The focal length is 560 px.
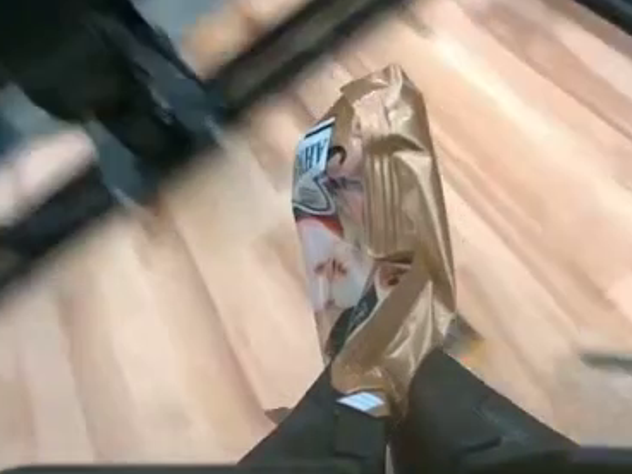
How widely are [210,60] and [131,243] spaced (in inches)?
8.22

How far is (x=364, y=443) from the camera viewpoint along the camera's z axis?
0.061 m

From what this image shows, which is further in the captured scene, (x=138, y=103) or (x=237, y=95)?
(x=237, y=95)

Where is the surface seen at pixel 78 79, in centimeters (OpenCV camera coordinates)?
(-18.3, -12.1, 43.5)

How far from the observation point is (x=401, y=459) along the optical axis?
0.275 feet

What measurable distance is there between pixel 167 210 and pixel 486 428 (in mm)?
489

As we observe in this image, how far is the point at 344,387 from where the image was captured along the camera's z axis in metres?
0.076

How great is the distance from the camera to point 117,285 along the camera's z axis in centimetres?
50.3

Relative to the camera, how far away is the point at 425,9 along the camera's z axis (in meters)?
0.518

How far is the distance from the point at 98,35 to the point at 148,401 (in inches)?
11.15

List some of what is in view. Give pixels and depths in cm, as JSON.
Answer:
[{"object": "gold-and-white tea sachet", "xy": [376, 215], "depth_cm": 9.6}]

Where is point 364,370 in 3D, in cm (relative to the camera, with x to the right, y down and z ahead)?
(0.7, 2.0, 8.2)

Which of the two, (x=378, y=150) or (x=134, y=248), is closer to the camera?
(x=378, y=150)

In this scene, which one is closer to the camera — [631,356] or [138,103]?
[631,356]

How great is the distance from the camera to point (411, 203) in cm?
9.5

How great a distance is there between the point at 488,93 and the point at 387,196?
1.272ft

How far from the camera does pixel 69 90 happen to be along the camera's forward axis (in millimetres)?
438

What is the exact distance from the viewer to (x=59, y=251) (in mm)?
550
